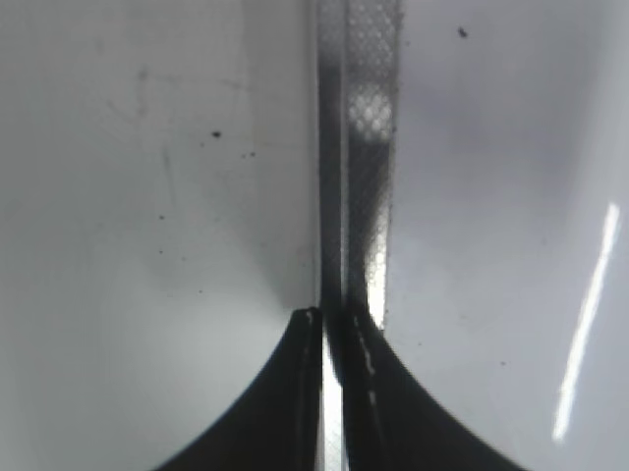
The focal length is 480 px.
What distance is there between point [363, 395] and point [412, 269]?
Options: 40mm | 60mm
40mm
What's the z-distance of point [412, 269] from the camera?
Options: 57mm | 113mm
113mm
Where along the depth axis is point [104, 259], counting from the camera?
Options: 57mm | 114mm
114mm
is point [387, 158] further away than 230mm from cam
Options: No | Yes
No
